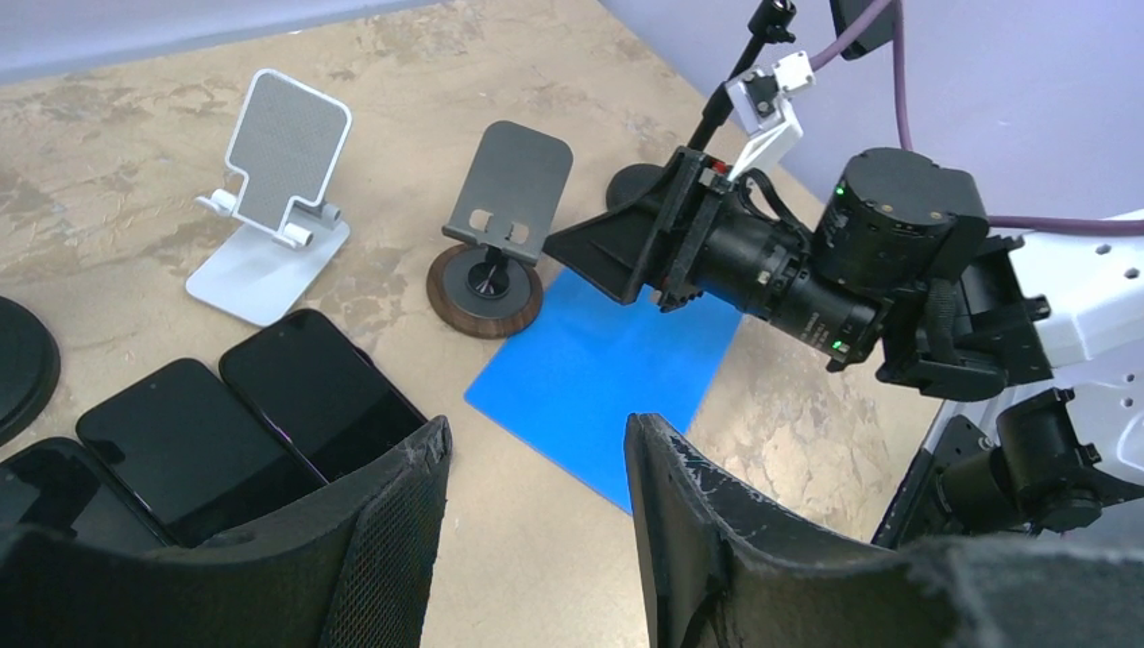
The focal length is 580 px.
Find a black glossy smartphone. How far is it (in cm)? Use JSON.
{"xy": [300, 374], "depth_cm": 37.9}
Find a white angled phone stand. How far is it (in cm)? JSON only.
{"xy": [259, 270], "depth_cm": 40.9}
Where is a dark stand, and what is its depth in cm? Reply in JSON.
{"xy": [30, 354], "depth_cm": 32.7}
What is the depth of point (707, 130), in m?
0.51
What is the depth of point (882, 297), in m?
0.30
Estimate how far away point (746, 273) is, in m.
0.34
